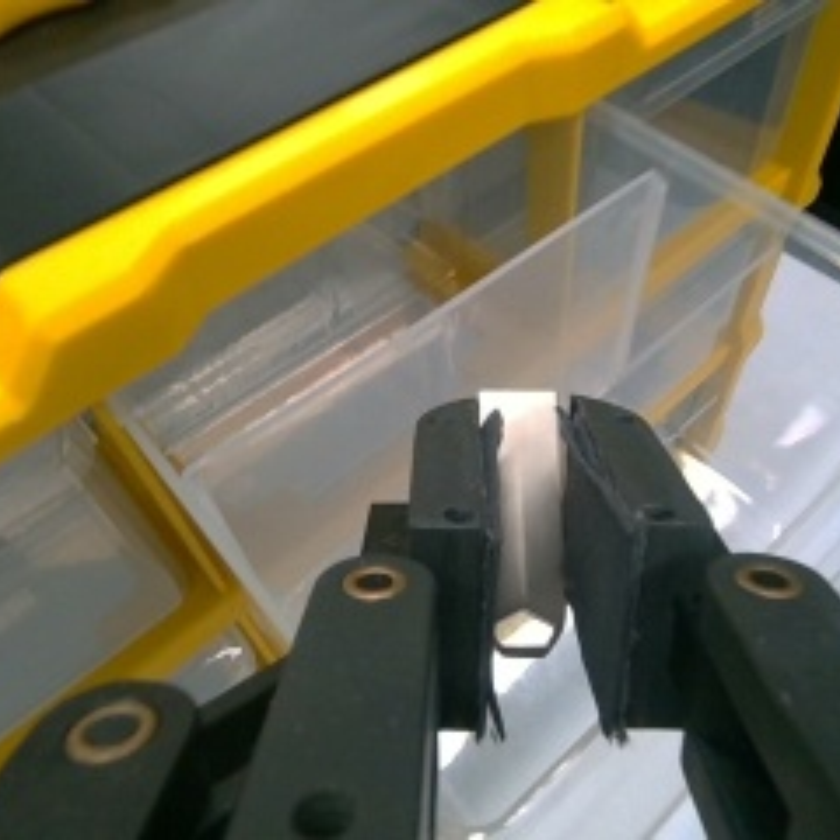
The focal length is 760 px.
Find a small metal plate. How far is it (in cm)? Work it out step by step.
Position in the image: (526, 509)
Edges: (519, 392), (538, 657)
Size in pixels = √((538 - 519)² + (657 - 392)²) = 266 px
Actual size ≈ 3.2 cm
Depth = focal length · actual size / size in pixels = 760 · 3.2 / 266 = 9.1 cm
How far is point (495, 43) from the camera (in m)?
0.15
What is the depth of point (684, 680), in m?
0.08
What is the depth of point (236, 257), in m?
0.12
